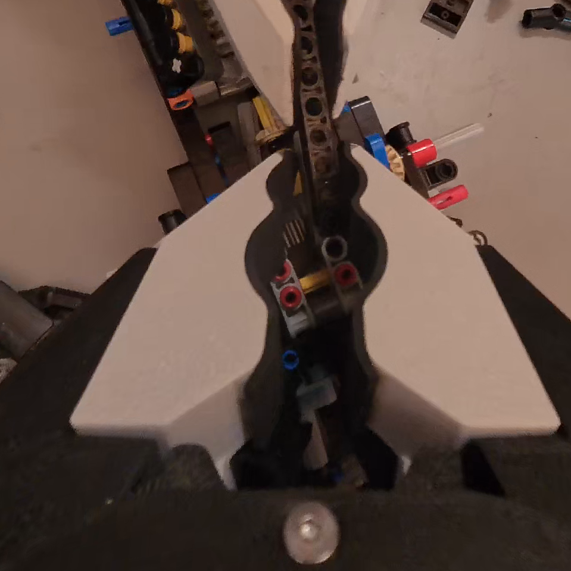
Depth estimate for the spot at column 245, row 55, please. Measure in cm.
11.3

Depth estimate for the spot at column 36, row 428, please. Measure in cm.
6.9

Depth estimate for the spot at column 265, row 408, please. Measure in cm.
7.9

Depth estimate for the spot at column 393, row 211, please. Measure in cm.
10.2

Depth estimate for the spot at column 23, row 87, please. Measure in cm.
17.3

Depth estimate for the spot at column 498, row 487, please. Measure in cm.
6.2

